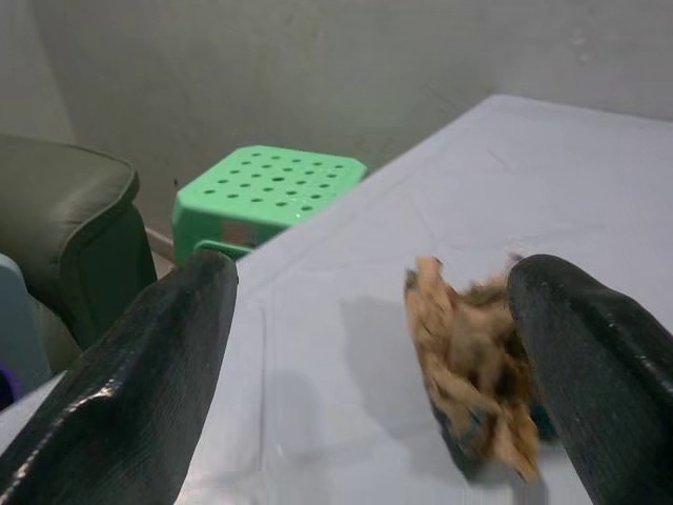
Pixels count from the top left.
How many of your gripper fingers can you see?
Two fingers

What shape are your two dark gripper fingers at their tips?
Rounded

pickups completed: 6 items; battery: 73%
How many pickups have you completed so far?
I have completed 6 pickups so far.

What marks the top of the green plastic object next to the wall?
Its top is dotted with rows of small holes.

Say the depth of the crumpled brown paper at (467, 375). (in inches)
6.0 inches.

